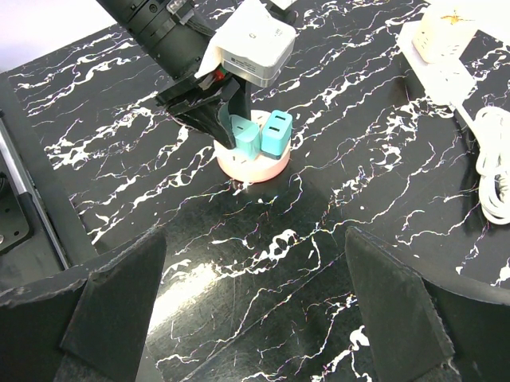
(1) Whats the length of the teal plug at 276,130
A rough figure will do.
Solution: Physically, the teal plug at 276,130 is about 55 mm in length.
